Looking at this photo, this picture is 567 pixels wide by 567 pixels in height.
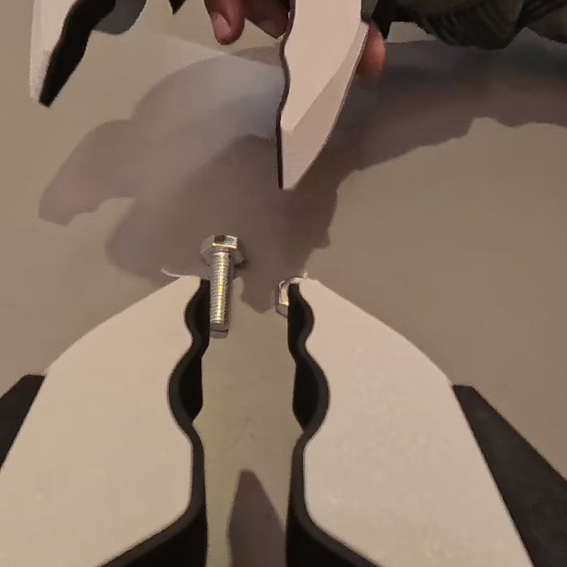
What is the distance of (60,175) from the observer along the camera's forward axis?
0.251 meters

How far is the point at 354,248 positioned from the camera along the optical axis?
0.867ft

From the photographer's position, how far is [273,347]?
8.85 inches

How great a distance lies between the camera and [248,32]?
0.342m

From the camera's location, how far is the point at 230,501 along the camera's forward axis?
7.36 inches

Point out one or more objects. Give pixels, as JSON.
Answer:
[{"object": "nut", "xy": [284, 296]}, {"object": "hex bolt", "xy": [220, 287]}]

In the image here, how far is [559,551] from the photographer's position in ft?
0.224

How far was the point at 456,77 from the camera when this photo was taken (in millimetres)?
361
